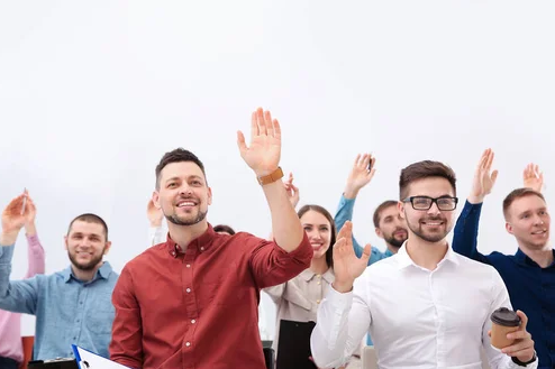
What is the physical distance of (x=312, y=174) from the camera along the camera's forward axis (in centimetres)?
546

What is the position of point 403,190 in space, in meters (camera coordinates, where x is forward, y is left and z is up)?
(2.66, -0.47, -0.02)

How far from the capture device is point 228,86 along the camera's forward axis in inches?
222

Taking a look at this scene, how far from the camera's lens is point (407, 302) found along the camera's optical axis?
2500 mm

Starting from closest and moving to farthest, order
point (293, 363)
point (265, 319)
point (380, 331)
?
point (380, 331), point (293, 363), point (265, 319)

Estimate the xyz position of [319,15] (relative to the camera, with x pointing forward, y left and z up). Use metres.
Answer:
(5.64, -0.33, 1.33)

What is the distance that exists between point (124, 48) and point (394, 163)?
2317 mm

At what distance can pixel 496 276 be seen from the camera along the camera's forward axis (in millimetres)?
2596

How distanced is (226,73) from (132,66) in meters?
0.75

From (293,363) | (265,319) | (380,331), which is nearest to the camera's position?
(380,331)

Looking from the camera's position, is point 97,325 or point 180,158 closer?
point 180,158

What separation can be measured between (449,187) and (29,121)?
3.93 m

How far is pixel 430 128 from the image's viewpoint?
541 cm

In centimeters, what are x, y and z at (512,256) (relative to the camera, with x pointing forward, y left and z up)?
(324, -107, -33)

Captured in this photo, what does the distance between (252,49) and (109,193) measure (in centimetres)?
159

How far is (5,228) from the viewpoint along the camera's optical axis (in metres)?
3.73

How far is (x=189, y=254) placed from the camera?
8.49ft

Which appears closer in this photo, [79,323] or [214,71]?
[79,323]

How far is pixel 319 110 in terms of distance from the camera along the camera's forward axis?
5.55m

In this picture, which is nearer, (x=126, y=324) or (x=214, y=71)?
(x=126, y=324)

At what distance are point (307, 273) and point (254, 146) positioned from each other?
54.6 inches

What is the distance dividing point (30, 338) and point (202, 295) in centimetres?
220

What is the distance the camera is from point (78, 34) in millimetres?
5718
